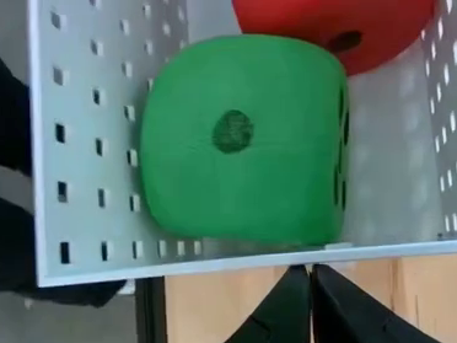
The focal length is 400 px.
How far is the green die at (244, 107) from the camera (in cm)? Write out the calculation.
True size ≈ 7.8 cm
Opposite edges: (241, 239), (247, 36)
Size in pixels = sqrt((247 - 241)^2 + (239 - 36)^2) = 203 px
Distance from the camera = focal length * true size / size in pixels = 400 * 7.8 / 203 = 15.4 cm
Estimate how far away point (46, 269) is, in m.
0.121
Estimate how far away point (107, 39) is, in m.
0.163
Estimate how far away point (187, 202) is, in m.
0.157
